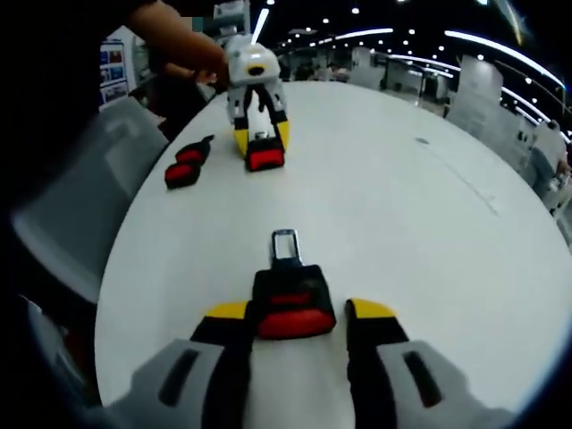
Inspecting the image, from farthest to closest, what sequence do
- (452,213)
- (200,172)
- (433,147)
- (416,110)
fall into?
1. (416,110)
2. (433,147)
3. (200,172)
4. (452,213)

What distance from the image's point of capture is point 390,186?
221mm

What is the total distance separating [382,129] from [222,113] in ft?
1.69

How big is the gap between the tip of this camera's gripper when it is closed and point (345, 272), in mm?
46

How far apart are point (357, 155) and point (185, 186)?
0.873 ft

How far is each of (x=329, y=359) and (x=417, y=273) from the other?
10.3cm

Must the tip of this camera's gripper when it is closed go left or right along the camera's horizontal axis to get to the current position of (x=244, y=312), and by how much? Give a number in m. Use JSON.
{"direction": "left", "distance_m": 0.030}

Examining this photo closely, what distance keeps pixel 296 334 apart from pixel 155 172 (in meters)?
0.37

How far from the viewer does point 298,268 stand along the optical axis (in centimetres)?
12.3

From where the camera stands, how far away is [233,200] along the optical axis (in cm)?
21.0

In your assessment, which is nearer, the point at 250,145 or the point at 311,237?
the point at 311,237

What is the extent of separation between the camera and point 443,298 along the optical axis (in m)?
0.11

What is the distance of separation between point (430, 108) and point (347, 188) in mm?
5740

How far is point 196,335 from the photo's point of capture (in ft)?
0.21

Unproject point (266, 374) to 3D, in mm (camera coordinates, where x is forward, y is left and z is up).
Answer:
(90, 16, -100)

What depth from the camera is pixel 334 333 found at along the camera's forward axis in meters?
0.11

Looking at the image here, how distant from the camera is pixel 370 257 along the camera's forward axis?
0.15 metres

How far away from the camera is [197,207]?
205 millimetres

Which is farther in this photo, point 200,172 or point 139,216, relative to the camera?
point 200,172

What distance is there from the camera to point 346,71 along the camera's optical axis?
3839 millimetres

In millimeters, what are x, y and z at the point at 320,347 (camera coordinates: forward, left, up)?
(103, -19, -85)

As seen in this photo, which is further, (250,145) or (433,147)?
(433,147)

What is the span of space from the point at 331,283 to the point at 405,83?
6284 mm

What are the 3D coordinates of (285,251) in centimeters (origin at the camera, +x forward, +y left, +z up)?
(15.9, 0.6, -2.8)

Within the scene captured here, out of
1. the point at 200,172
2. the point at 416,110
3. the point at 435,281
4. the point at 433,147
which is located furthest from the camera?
the point at 416,110

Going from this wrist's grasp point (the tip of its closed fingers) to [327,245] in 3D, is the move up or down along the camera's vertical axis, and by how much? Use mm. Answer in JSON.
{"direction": "up", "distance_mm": 39}

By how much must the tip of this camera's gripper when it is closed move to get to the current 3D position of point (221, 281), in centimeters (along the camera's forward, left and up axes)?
(1.5, 6.2, 1.1)
